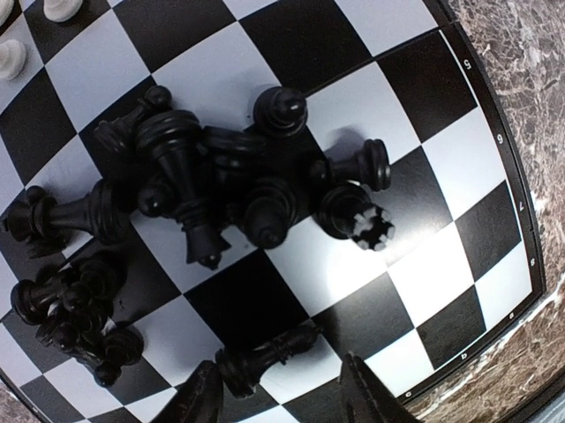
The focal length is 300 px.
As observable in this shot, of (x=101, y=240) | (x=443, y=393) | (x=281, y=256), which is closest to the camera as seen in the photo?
(x=101, y=240)

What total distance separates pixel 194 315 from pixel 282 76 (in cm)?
8.3

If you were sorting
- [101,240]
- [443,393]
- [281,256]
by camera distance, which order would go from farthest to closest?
[443,393] > [281,256] > [101,240]

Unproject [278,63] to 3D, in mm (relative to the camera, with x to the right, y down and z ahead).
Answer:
(1, -45, 84)

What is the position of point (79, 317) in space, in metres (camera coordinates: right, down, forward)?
(-0.067, 0.036, 0.084)

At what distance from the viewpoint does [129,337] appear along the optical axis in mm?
95

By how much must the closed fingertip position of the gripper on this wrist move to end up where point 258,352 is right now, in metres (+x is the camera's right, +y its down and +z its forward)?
(-0.008, -0.008, 0.001)

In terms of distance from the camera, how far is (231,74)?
0.084 meters

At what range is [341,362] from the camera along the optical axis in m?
0.106

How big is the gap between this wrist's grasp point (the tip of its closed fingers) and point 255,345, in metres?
0.015

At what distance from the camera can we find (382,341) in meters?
0.106

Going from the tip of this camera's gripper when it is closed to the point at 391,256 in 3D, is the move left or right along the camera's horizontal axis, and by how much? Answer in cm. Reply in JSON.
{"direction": "right", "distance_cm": 3.8}

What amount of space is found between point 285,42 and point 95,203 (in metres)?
0.072

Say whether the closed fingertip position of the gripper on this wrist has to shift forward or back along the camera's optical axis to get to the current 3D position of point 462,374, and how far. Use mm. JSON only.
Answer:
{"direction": "forward", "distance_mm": 43}

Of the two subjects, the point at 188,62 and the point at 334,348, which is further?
the point at 334,348

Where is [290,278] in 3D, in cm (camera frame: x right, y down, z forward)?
(0.5, 2.2, 9.8)

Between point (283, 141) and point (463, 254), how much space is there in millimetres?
81

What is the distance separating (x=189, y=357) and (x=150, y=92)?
3.61 inches

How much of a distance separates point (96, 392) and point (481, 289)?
0.574 ft

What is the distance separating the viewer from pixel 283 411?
0.359 feet

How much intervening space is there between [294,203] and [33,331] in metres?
0.124

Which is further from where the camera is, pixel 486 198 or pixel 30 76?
pixel 486 198

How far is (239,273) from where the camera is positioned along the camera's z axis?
96mm

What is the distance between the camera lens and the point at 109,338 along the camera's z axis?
0.302 ft

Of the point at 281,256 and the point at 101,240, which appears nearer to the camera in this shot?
the point at 101,240

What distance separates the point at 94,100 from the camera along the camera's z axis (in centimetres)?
8.2

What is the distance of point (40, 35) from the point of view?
74mm
